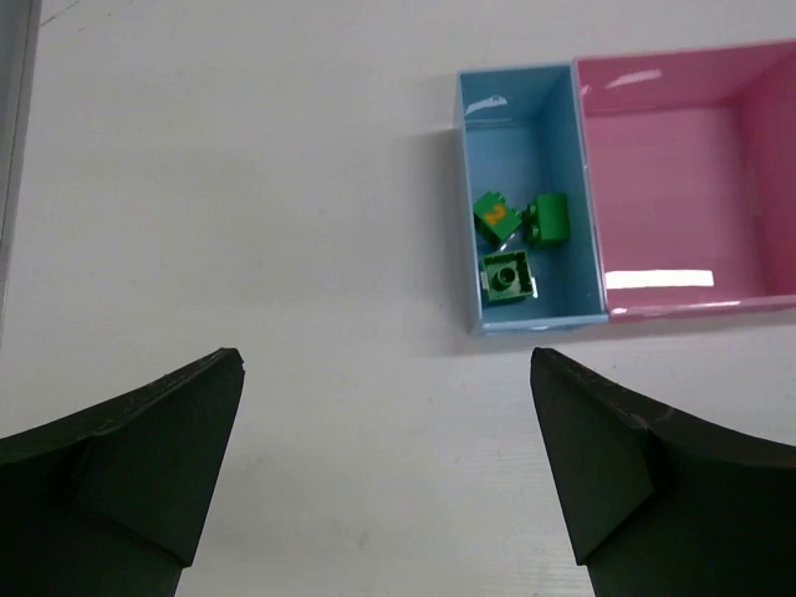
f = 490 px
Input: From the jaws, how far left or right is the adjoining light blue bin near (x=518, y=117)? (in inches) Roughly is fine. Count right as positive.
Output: 4
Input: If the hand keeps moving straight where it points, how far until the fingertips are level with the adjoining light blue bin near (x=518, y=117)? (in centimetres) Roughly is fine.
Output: 26
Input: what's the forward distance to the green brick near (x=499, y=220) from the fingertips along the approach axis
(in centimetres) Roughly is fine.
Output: 17
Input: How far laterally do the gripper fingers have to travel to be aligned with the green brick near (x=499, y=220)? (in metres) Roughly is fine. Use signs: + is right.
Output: 0.07
